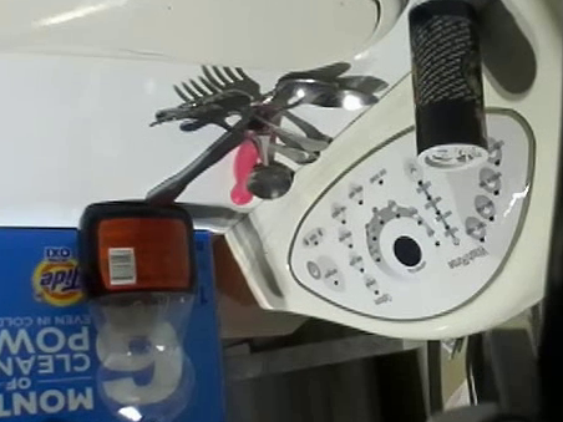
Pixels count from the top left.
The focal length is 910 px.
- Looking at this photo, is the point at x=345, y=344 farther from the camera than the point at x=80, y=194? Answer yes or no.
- Yes
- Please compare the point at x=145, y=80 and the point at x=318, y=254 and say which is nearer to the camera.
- The point at x=145, y=80
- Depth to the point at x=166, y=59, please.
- 54.3 centimetres
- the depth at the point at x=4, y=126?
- 63.6 centimetres
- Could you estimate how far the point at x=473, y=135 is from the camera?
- 48.8 centimetres
